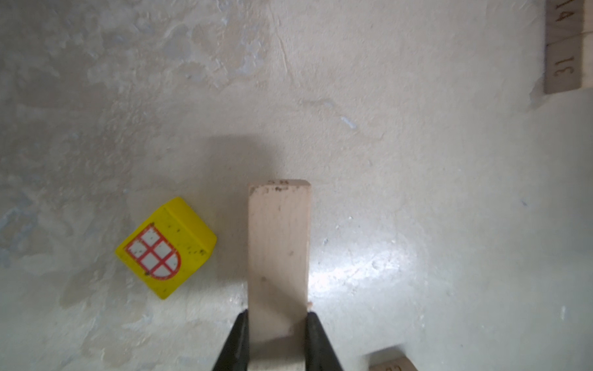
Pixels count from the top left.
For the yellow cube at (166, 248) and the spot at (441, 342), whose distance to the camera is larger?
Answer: The spot at (441, 342) is further.
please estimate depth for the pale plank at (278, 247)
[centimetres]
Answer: It's roughly 9 centimetres from the lens.
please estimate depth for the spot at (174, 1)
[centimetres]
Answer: Somewhere near 9 centimetres.
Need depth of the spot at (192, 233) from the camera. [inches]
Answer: It's about 4 inches away.
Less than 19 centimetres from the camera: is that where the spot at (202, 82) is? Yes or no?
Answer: yes
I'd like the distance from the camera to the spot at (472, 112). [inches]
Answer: Its depth is about 5 inches.
